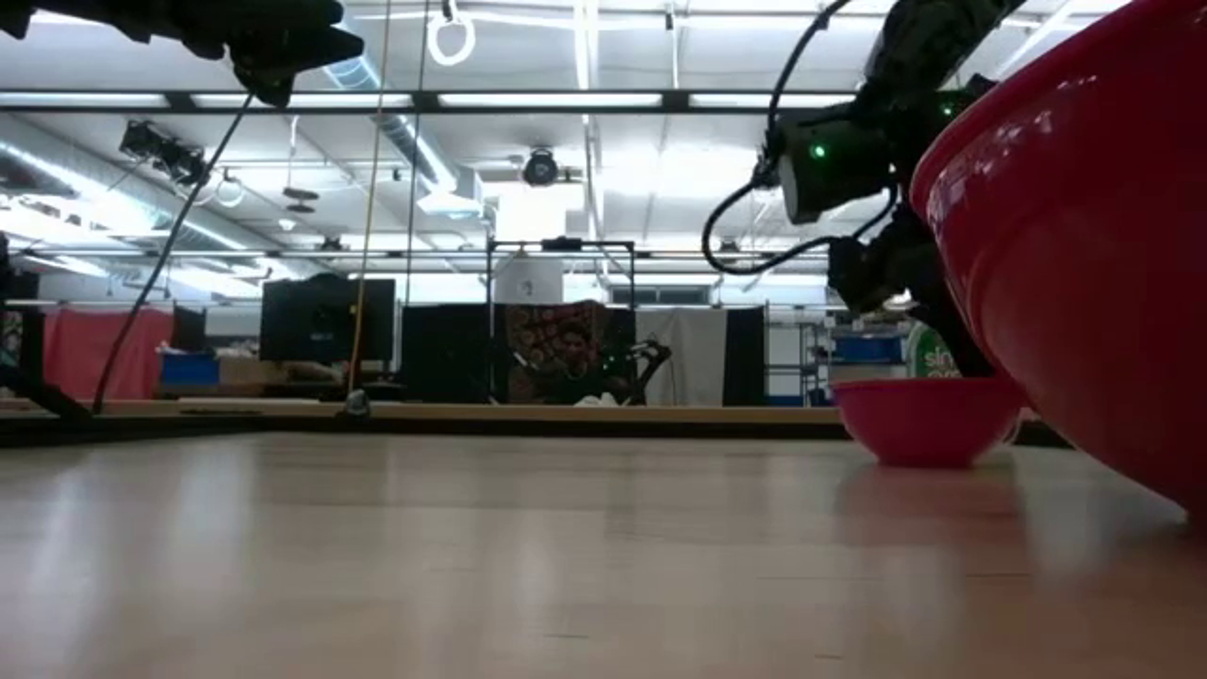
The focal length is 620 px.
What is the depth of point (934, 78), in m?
0.414
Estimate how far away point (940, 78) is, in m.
0.419
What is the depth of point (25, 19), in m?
0.390
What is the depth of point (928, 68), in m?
0.404
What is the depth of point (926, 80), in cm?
41.5
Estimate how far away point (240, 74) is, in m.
0.445
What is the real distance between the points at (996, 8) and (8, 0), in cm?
62.3
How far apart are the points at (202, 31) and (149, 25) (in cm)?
2.9
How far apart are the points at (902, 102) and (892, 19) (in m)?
0.060
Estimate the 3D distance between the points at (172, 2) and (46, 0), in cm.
8.5
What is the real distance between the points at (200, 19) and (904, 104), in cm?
48.4
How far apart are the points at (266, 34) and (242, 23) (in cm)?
5.9
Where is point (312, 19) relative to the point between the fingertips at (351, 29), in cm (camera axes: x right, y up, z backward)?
-1.4, -0.7, 2.5
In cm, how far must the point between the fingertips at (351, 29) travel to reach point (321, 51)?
3.4
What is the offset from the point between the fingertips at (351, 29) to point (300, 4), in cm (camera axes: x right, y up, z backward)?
-1.8, -0.1, 3.1
